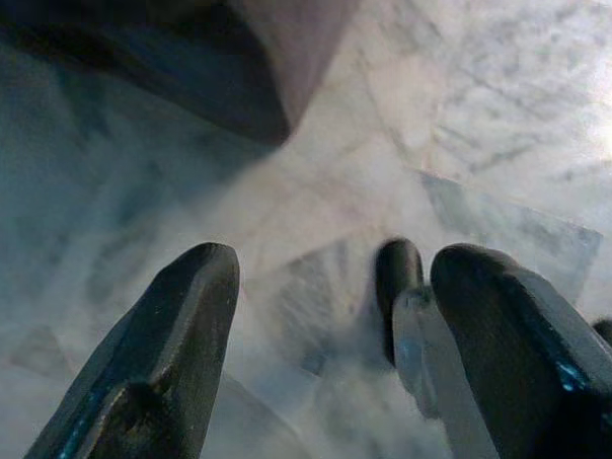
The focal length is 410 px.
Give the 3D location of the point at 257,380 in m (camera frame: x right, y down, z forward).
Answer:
(-0.077, 0.243, 0.658)

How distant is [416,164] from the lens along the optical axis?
635 millimetres

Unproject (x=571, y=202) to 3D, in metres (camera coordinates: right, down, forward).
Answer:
(0.401, -0.041, 0.610)

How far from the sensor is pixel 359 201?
0.645 metres

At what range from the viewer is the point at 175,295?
72 mm

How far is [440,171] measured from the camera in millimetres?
631

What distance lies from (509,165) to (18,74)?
98.8cm

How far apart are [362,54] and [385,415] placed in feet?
1.858

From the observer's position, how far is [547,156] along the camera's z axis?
0.615m

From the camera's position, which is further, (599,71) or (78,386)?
(599,71)

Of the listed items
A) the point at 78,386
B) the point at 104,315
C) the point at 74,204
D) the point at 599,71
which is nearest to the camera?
the point at 78,386

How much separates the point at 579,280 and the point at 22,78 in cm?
112.5

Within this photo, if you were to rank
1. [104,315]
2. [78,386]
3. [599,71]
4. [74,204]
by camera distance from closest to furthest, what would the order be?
1. [78,386]
2. [599,71]
3. [104,315]
4. [74,204]

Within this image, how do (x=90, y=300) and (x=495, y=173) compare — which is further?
(x=90, y=300)

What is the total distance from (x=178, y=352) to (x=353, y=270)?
0.591 m

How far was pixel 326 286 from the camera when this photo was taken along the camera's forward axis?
0.649 meters

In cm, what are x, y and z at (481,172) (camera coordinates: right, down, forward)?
(26.9, -8.6, 62.5)

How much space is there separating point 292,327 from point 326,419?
0.505 ft

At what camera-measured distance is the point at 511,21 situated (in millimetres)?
624

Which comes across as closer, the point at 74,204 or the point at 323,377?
the point at 323,377

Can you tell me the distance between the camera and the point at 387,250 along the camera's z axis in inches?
24.79

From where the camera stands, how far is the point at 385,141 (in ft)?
2.104

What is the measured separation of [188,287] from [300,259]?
582 mm
